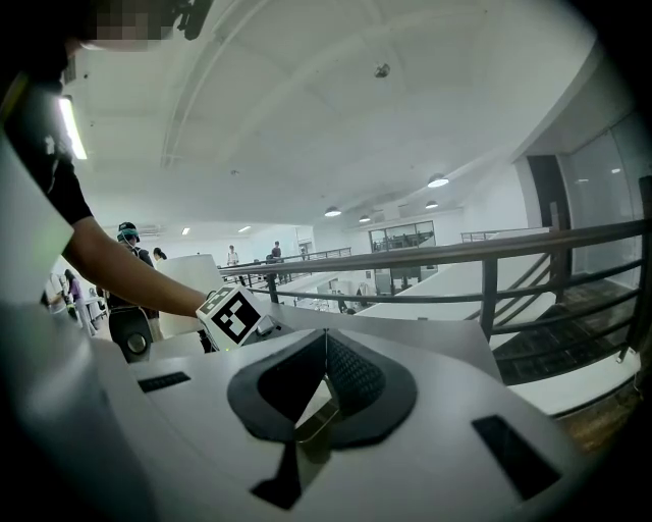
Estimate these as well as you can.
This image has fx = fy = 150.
Operator: Quick check: how far is the spot at pixel x=246, y=162 from the spot at pixel x=366, y=276? Measure in m. Tell me briefly.
Robot: Close to 7.14 m.
Operator: Please tell me the depth of the spot at pixel x=202, y=168 as seen from the camera. Measure in m. Answer in a sentence.
Robot: The camera is 2.91 m from the spot at pixel x=202, y=168.
Operator: What's the distance from my viewpoint to the spot at pixel x=382, y=274? Measure in m. Answer in a sentence.
Robot: I'd say 7.87 m.
Operator: Distance of the spot at pixel x=366, y=276 from the lens? Measure in m. Answer in a sentence.
Robot: That's 7.99 m.
Operator: Any idea how far the spot at pixel x=202, y=168 is from the spot at pixel x=359, y=274? Measure in m. Tell me briefly.
Robot: Estimated: 7.67 m.
Operator: Which is closer to where the photo was taken from, the spot at pixel x=359, y=274 or the spot at pixel x=275, y=121? Answer in a sentence.
Robot: The spot at pixel x=275, y=121 is closer to the camera.
